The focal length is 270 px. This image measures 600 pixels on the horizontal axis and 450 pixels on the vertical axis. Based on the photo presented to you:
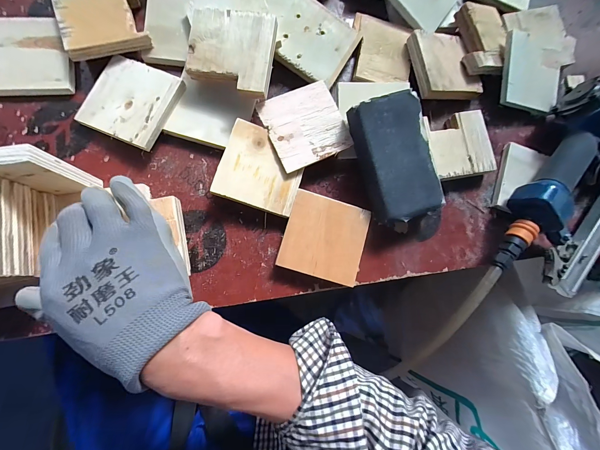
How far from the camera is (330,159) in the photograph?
1.094 feet

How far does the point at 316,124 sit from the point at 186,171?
16.1 centimetres

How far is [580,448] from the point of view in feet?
1.137

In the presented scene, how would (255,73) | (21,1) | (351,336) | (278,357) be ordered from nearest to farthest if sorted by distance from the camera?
(278,357)
(255,73)
(21,1)
(351,336)

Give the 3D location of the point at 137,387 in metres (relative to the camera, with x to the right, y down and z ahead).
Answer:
(-0.118, 0.118, 0.195)

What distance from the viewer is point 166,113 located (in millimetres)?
302

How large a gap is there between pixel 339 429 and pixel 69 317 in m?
0.211

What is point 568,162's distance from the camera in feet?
1.032

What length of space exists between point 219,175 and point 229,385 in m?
0.196

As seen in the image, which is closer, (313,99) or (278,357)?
(278,357)

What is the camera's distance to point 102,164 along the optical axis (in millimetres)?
303

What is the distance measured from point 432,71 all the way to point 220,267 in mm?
341

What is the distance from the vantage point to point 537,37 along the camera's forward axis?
1.155 feet

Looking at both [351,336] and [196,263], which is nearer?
[196,263]

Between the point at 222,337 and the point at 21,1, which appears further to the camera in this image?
the point at 21,1

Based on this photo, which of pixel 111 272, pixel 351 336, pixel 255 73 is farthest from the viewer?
pixel 351 336

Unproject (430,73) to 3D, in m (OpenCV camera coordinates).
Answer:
(0.156, -0.182, 0.322)

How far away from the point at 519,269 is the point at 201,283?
55.8 cm

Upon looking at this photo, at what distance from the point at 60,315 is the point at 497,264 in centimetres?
39.9

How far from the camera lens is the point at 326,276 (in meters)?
0.296

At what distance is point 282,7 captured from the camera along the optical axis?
1.033ft

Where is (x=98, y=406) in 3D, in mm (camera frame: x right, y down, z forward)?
(-276, 249, 369)

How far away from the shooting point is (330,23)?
324 millimetres
